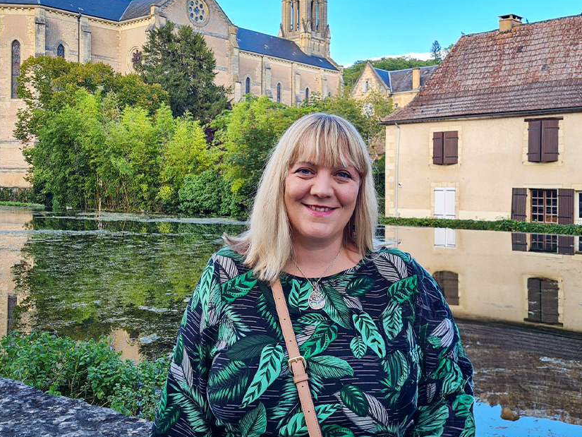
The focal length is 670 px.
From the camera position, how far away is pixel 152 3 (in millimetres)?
54840

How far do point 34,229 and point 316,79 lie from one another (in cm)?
5828

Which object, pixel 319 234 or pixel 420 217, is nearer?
pixel 319 234

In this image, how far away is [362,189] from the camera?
7.10 feet

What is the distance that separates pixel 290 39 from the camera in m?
78.4

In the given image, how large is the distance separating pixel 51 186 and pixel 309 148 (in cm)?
3745

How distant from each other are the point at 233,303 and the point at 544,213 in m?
22.4

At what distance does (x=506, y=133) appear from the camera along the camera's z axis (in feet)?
77.2

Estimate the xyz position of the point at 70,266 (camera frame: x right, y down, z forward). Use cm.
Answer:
(-391, 85, 1211)

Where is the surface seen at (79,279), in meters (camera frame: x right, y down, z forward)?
(-3.29, 0.95, 10.64)

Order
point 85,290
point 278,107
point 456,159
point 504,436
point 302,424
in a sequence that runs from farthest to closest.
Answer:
point 278,107 → point 456,159 → point 85,290 → point 504,436 → point 302,424

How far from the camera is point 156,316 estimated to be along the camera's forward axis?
7.85m

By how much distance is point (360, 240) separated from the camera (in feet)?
6.86

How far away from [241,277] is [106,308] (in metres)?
6.70

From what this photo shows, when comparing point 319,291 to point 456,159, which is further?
point 456,159

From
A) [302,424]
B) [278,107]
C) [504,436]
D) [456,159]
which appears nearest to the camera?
[302,424]

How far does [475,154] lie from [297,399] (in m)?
23.5

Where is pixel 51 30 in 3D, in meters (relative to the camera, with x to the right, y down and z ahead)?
(-18.11, -14.29, 52.01)

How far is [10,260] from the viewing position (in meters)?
12.9

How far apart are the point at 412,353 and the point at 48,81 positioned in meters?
42.5

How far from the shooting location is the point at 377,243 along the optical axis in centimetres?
215

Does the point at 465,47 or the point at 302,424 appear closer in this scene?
the point at 302,424

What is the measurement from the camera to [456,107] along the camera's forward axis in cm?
2498
